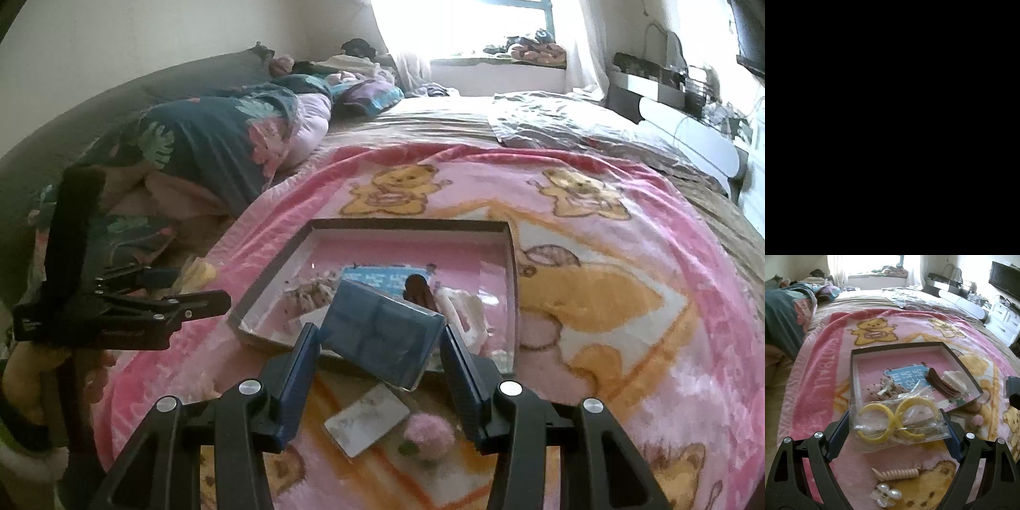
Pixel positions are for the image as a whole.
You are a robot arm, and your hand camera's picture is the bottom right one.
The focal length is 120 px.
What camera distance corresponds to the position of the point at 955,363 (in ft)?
1.099

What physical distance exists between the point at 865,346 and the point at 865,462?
0.334 m

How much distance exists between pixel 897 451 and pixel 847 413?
0.470ft

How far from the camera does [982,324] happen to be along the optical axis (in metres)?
0.780

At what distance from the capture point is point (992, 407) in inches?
10.27

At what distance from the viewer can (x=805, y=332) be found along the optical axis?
0.330 m

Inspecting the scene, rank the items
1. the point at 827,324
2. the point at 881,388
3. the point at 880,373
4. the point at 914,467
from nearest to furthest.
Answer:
the point at 914,467 < the point at 881,388 < the point at 880,373 < the point at 827,324

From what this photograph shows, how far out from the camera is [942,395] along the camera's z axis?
0.277 metres

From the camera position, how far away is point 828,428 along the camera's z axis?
78mm

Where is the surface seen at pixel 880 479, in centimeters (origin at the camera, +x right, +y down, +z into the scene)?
(-1.9, 15.7, 14.8)

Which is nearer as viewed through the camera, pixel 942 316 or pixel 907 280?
pixel 942 316

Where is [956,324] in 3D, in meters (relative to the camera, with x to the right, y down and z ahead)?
(0.405, -0.366, 0.620)

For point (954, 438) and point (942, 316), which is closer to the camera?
point (954, 438)

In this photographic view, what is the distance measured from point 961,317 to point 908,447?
0.995 metres

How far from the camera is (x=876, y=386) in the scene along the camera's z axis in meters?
0.251

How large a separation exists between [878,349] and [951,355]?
0.231 metres

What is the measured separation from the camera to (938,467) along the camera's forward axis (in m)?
0.170
